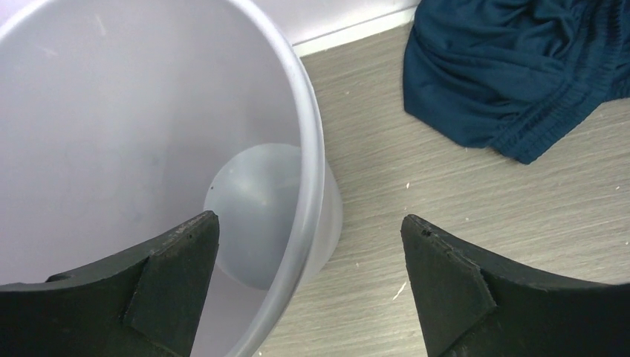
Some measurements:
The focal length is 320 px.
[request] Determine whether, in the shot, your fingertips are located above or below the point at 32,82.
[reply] below
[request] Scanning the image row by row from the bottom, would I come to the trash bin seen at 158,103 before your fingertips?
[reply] no
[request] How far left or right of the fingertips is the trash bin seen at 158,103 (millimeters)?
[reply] 132 mm left
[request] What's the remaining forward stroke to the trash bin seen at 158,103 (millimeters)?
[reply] 146 mm
